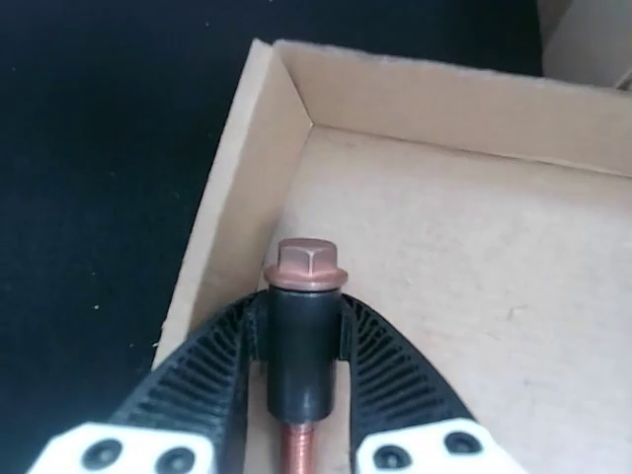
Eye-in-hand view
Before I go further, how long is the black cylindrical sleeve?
approximately 34 mm
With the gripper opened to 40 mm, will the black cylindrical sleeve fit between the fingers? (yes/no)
yes
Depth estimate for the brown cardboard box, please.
approximately 122 mm
